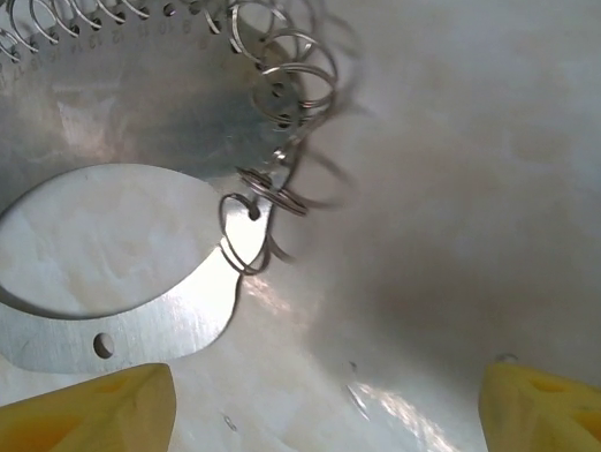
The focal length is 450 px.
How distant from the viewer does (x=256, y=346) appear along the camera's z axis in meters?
0.139

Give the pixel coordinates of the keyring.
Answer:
[106, 141]

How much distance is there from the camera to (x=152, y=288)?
0.154 meters

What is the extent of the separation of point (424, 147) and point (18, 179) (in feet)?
0.498

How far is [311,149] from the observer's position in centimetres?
12.9

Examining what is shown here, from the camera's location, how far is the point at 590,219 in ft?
0.333

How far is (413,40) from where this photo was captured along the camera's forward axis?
115mm

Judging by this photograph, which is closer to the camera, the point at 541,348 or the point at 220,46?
the point at 541,348

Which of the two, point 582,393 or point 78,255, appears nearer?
point 582,393

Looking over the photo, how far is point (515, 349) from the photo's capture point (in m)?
0.109

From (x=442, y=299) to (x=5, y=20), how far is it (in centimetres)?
18.9

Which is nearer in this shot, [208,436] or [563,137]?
[563,137]

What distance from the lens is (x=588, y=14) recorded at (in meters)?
0.099

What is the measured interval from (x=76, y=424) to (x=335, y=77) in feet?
0.326

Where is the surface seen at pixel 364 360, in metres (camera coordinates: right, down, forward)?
(0.018, 0.037, 0.125)

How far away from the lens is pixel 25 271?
177mm

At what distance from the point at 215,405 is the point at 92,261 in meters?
0.067

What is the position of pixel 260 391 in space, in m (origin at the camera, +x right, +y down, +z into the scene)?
(-0.012, 0.050, 0.139)
